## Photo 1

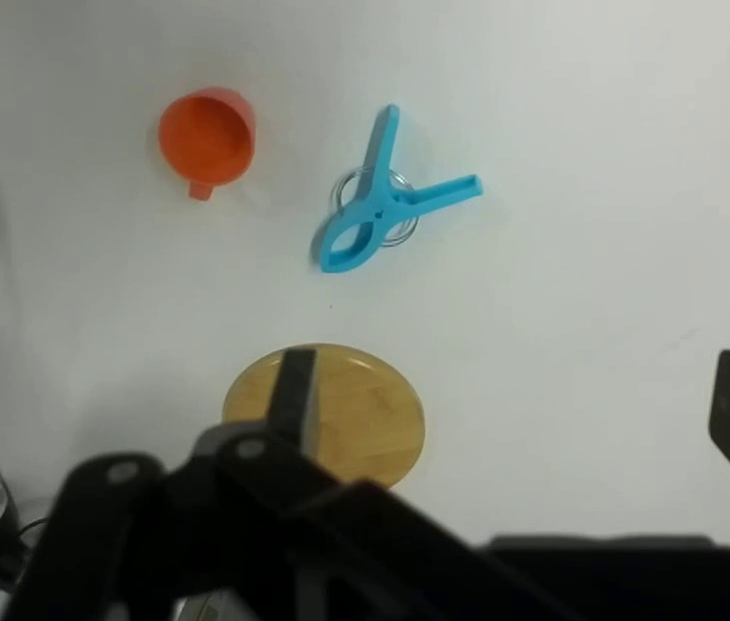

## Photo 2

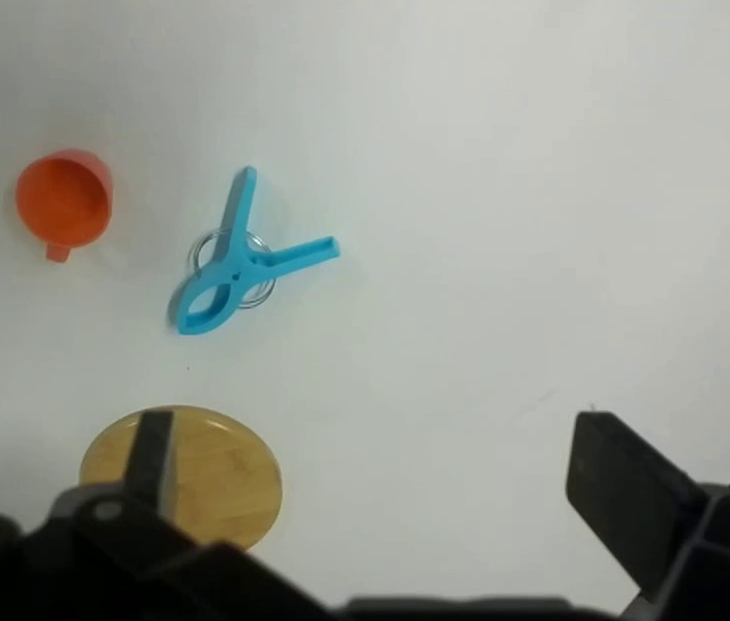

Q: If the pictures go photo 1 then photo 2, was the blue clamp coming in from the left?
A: No
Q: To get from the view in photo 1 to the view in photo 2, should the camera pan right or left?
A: Right
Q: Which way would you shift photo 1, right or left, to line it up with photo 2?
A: Left
